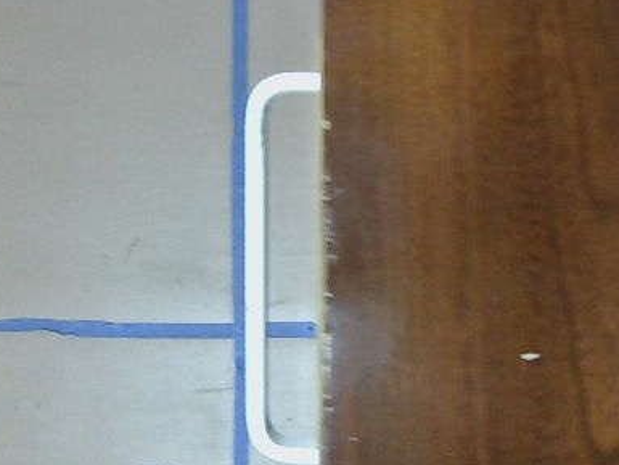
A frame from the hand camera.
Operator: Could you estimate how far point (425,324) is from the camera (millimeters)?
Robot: 263 millimeters
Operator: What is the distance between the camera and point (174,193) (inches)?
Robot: 19.0 inches
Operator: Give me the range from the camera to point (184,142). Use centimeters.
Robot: 47.9 centimeters
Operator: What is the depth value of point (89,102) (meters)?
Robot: 0.481 meters
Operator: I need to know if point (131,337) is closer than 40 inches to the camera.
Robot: Yep
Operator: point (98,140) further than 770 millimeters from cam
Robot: Nope
